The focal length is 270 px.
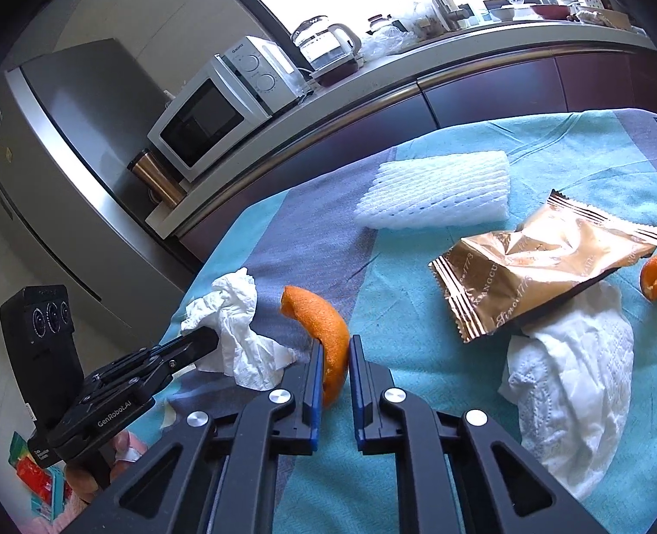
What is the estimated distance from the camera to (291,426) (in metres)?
0.067

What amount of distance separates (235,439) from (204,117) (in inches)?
31.58

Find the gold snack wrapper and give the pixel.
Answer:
(544, 263)

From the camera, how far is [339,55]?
65.9 cm

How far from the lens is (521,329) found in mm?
83

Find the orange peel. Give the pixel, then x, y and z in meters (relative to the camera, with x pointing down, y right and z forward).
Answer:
(328, 327), at (0.028, 0.000, 0.121)

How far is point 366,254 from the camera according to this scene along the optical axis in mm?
191

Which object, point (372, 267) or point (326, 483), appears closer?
point (326, 483)

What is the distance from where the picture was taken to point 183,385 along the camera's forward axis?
0.213 m

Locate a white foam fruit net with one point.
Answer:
(436, 189)

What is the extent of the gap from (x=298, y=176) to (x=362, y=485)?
0.539 meters

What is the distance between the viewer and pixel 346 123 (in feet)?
1.475

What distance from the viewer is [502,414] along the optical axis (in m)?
0.078

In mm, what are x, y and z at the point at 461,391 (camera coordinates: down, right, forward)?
(54, 58, 95)

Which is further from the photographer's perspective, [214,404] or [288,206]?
[288,206]

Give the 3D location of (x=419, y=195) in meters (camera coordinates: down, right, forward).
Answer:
(-0.050, 0.062, 0.171)

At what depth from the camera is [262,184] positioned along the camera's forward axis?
55.6 centimetres

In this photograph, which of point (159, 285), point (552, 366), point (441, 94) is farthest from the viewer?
point (159, 285)

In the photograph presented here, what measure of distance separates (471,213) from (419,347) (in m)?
0.086

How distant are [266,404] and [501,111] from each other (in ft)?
1.938
